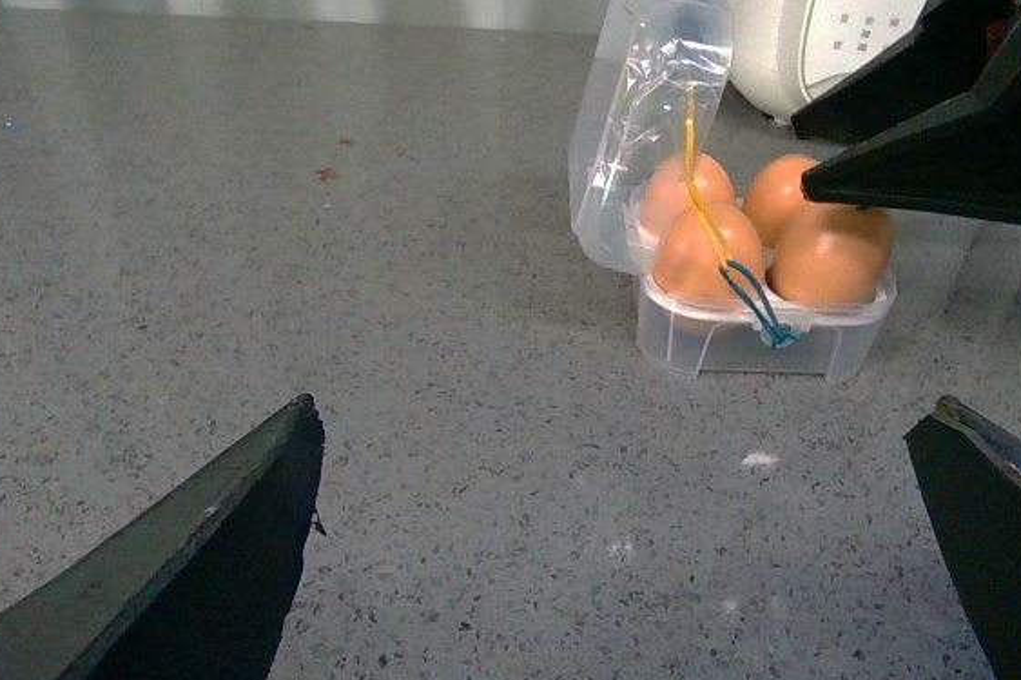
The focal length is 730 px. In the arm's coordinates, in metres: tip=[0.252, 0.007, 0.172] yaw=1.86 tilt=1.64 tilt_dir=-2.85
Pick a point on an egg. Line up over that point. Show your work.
Egg: pixel (833, 249)
Going straight down, the gripper lands: below the image
Error right in the image ≈ 0.095 m
Error up in the image ≈ 0.157 m
Image right, in the arm's axes = (cos(yaw), sin(yaw)) = (cos(1.86), sin(1.86)) = (-0.285, 0.958)
Image up, in the arm's axes = (-sin(yaw), cos(yaw)) = (-0.958, -0.285)
Move = error right × image right + error up × image up = 0.095 × (-0.285, 0.958) + 0.157 × (-0.958, -0.285) = (-0.177, 0.046) m
New position = tip + move = (0.252, 0.007) + (-0.177, 0.046) = (0.075, 0.053) m
Distance to move = √((-0.177)² + 0.046²) = 0.183 m
Lined up before moving (within 0.02 m)? 0.183 ≥ 0.02, so no
